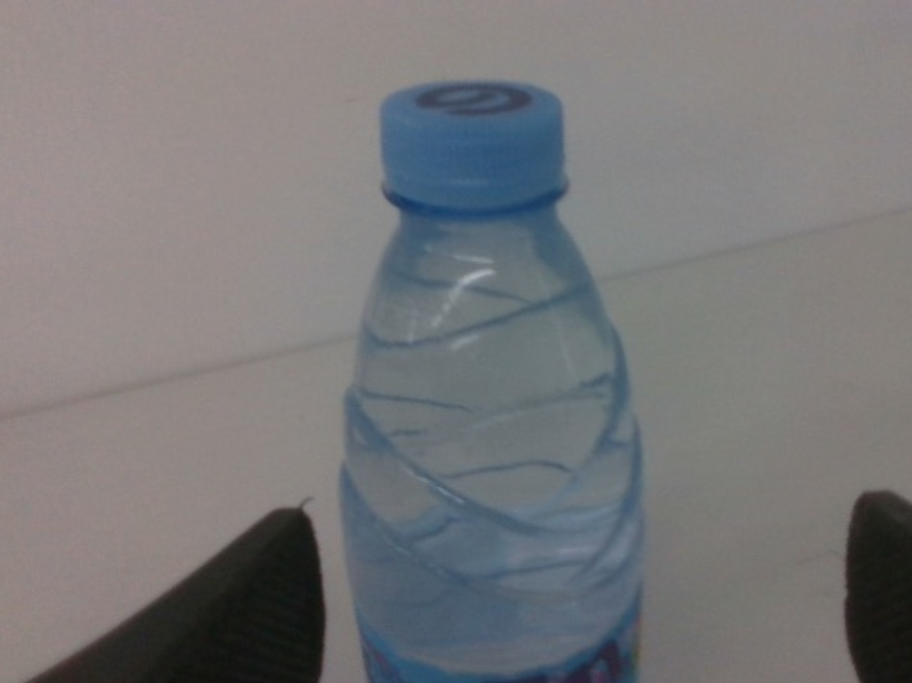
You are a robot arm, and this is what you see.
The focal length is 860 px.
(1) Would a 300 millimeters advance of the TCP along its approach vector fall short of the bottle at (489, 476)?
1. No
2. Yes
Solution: 1
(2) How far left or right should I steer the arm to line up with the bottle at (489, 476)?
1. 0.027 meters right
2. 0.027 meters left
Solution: 2
